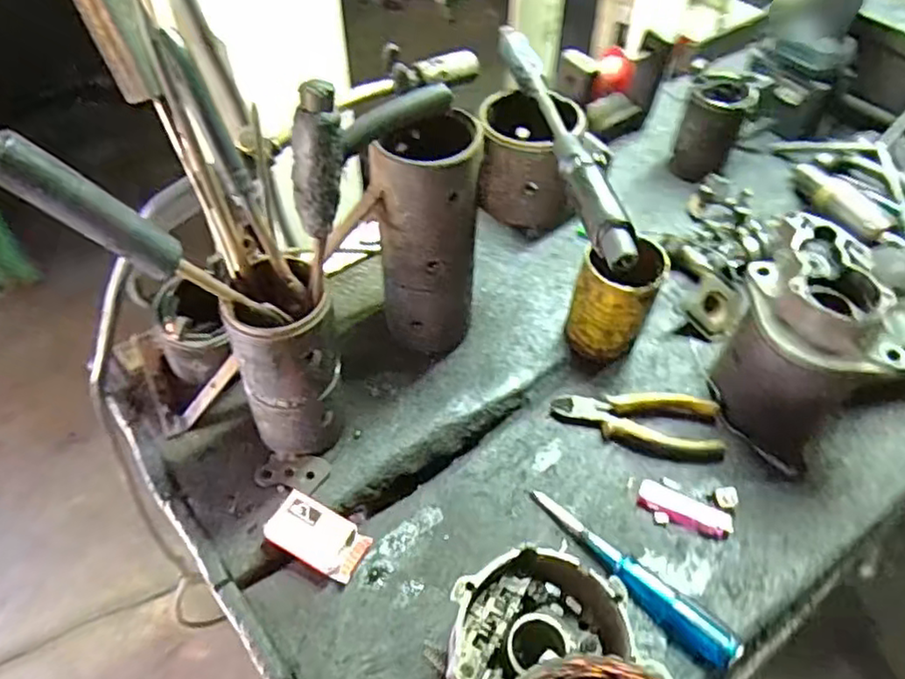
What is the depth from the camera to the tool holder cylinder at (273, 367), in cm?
54.9
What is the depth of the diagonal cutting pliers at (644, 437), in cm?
62.8
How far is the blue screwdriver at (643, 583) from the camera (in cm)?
53.7
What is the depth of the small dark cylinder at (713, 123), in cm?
83.5
